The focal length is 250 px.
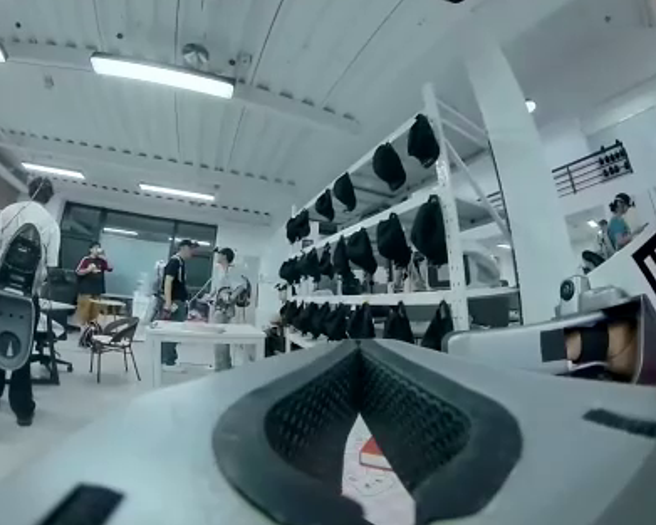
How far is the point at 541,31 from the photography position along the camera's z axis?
1.091 metres

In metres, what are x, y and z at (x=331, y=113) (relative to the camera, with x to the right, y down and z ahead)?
(0.015, -1.609, 2.435)

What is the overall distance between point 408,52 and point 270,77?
1.284 metres

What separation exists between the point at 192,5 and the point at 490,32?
7.368 ft

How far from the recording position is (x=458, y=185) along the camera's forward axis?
3.778 m

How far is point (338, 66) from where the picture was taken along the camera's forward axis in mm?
1825

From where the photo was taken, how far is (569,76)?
4.826ft

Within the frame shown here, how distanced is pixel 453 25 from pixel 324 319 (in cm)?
240.5

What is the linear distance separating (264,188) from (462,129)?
3.687 meters

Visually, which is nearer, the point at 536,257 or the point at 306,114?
the point at 536,257

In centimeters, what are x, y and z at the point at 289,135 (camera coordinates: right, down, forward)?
(-50.5, -156.8, 287.7)

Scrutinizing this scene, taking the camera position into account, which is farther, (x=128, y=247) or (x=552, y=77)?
(x=128, y=247)

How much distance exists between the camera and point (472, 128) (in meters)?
1.168

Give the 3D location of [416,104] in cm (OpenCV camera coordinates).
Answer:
(93.0, -164.9, 223.1)

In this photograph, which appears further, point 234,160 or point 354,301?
point 234,160

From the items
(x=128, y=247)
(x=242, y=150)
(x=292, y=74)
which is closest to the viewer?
(x=292, y=74)

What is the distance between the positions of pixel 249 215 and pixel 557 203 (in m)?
5.073

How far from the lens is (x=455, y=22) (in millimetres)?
1253

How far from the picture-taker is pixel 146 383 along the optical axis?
238.9cm

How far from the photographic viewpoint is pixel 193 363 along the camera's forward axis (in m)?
3.407

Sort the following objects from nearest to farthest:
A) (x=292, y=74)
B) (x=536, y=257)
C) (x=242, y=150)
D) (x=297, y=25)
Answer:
1. (x=536, y=257)
2. (x=297, y=25)
3. (x=292, y=74)
4. (x=242, y=150)

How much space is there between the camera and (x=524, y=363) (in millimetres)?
128

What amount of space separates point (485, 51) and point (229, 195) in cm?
443.1
